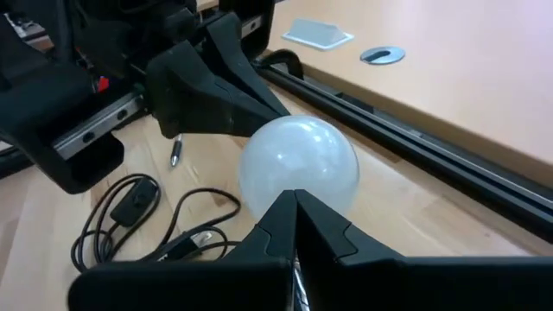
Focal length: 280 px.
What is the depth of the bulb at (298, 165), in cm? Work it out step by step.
True size ≈ 5.8 cm
Opposite edges: (239, 169), (357, 163)
Size in pixels = √((357 - 239)² + (169 - 163)²) = 118 px
Distance from the camera = focal length × true size / size in pixels = 280 × 5.8 / 118 = 13.8 cm
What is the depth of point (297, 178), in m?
0.125
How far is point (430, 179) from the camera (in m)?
0.280
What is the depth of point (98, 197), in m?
0.372
